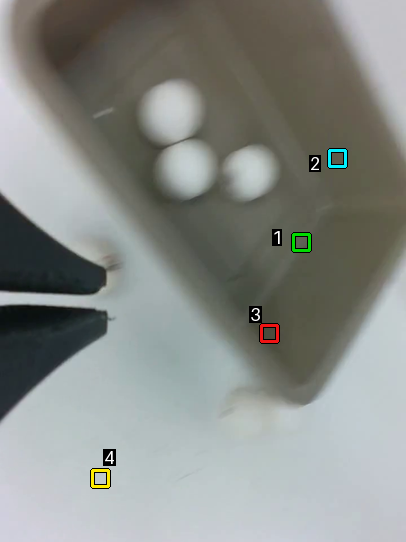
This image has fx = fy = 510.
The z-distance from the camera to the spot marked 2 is 42.8 centimeters.
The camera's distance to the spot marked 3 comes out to 40.1 centimeters.
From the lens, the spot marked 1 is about 45.0 centimeters away.
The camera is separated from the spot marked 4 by 35.9 centimeters.
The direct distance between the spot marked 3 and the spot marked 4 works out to 16.6 centimeters.
